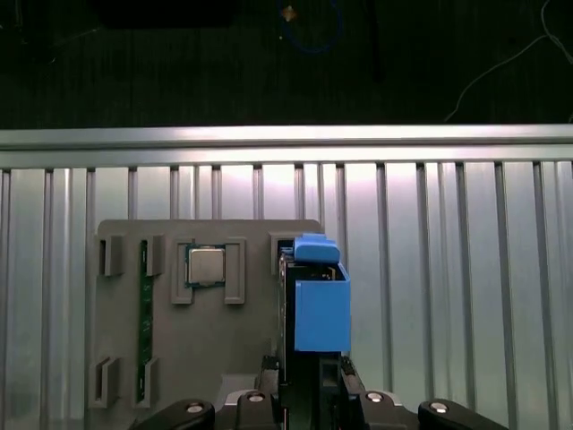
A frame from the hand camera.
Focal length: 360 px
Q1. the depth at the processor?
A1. 31.5 cm

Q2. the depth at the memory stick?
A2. 30.2 cm

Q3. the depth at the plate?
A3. 32.1 cm

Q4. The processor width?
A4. 3.1 cm

